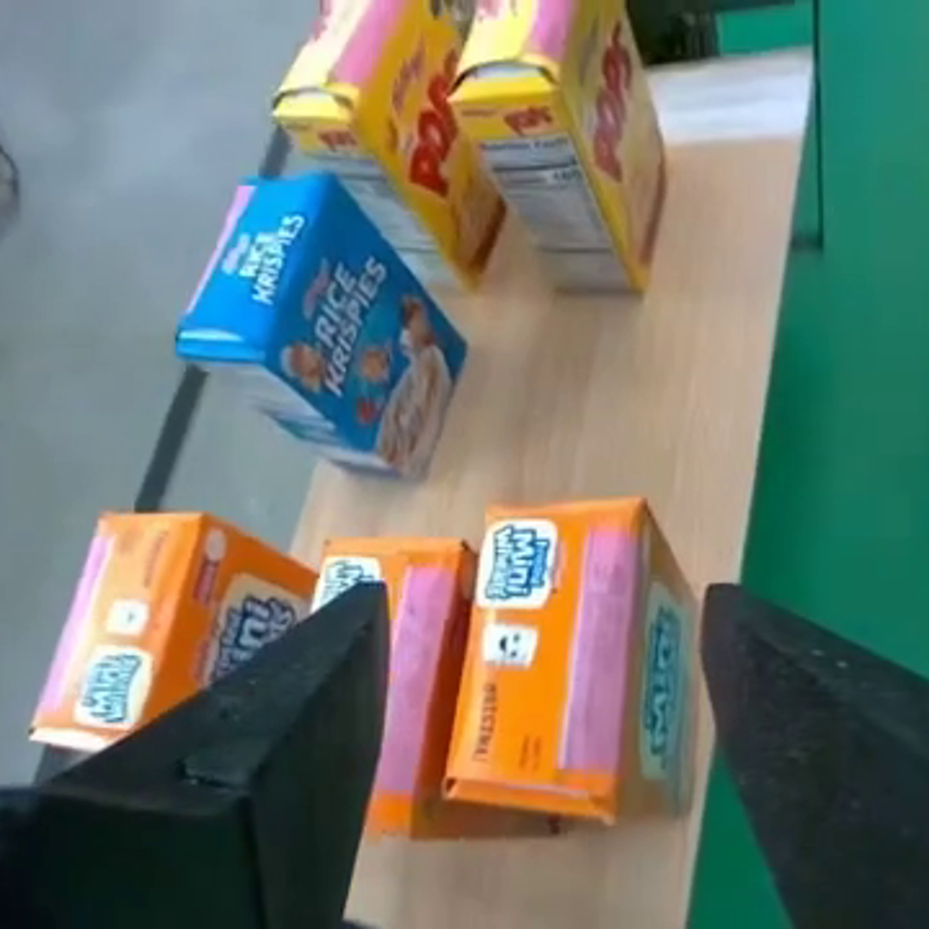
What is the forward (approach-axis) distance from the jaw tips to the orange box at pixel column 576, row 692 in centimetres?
6 centimeters more.
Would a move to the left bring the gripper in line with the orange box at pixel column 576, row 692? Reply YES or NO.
NO
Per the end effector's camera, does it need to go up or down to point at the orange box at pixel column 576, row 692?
The answer is down.
